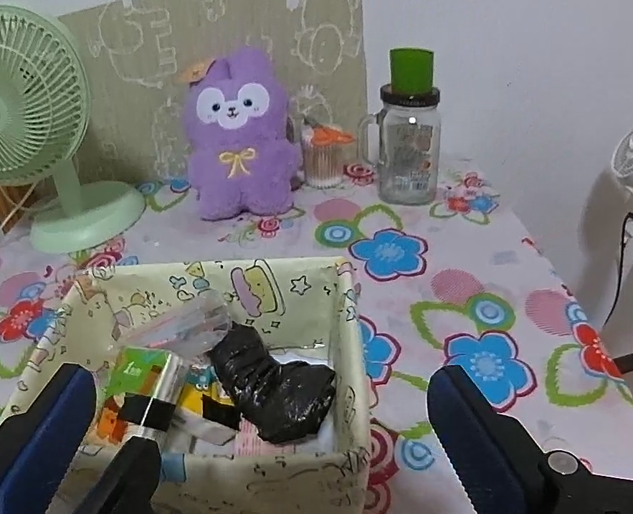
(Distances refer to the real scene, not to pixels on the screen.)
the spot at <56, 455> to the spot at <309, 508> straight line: 16.0 cm
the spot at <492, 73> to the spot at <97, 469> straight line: 67.2 cm
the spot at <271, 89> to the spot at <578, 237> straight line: 65.5 cm
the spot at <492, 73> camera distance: 58.9 cm
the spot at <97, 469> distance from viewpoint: 17.4 cm
